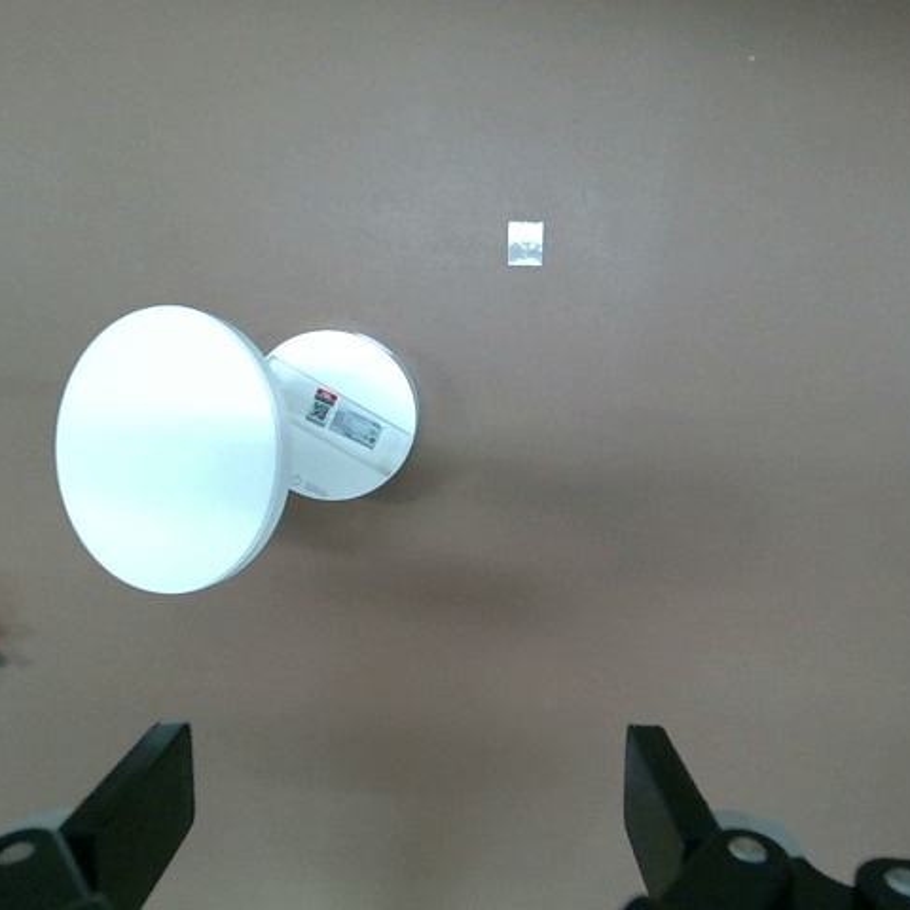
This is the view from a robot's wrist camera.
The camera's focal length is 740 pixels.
**If the jaws kept going straight ahead, would they pass within 5cm of the disc near (x=224, y=446)? (Y/N)**
N.

**How far is the disc near (x=224, y=446) in front of your fingers, counting only the direction they point?**
About 12.4cm.

